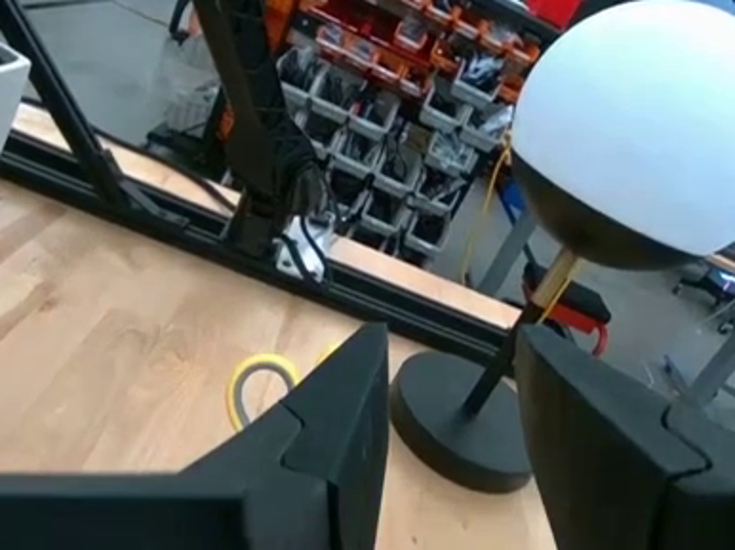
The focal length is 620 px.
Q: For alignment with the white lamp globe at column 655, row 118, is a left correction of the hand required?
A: no
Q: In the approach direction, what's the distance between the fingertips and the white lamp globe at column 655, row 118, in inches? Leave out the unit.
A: 12.0
